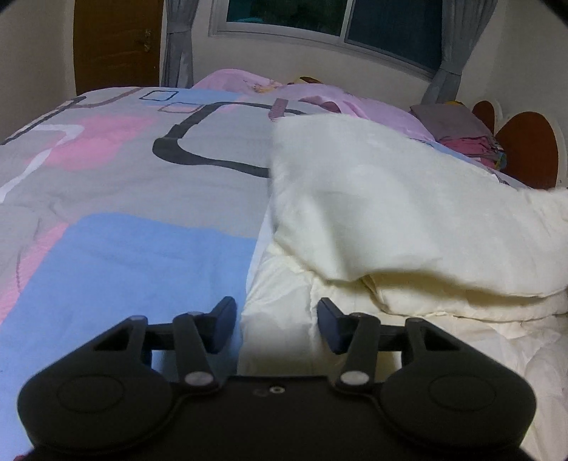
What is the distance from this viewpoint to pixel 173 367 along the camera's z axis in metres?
0.119

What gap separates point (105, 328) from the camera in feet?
0.410

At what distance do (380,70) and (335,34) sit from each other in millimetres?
397

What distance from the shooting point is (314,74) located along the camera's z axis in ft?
4.975

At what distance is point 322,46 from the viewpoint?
4.569ft

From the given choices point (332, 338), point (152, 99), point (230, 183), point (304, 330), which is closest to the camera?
point (332, 338)

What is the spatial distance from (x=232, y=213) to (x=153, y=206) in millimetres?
70

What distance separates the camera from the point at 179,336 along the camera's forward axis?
0.082 metres

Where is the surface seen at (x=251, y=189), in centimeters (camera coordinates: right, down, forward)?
(-2.8, -4.8, 24.7)

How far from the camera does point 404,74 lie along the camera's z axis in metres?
1.446

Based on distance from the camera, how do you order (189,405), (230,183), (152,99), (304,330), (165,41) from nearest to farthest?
(189,405)
(304,330)
(230,183)
(152,99)
(165,41)

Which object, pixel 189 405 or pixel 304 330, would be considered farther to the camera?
pixel 304 330

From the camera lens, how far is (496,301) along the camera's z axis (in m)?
0.146

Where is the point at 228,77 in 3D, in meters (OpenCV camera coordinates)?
(-0.209, -0.642, 0.886)

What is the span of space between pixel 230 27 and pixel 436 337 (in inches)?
76.78

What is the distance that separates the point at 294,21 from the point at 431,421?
1.960 m

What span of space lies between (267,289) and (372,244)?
2.63 inches

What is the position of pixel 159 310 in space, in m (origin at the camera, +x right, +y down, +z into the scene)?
(-0.074, 0.043, 0.144)

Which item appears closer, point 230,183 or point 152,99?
point 230,183

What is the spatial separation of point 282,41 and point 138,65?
104.0 cm

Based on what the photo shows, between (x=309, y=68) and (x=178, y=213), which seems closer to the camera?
(x=178, y=213)

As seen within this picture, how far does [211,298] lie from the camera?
0.158 metres

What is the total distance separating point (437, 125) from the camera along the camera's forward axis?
1253 millimetres
